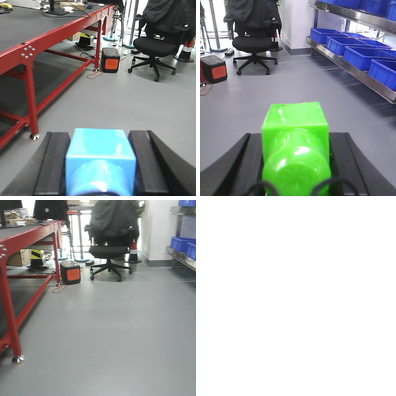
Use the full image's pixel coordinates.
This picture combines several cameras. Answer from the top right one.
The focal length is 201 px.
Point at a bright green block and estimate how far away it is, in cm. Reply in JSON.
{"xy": [295, 130], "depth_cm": 9.3}
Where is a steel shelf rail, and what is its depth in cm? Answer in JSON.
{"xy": [363, 79], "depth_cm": 200.3}
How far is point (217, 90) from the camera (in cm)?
226.0
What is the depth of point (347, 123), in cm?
189.1
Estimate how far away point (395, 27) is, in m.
1.599
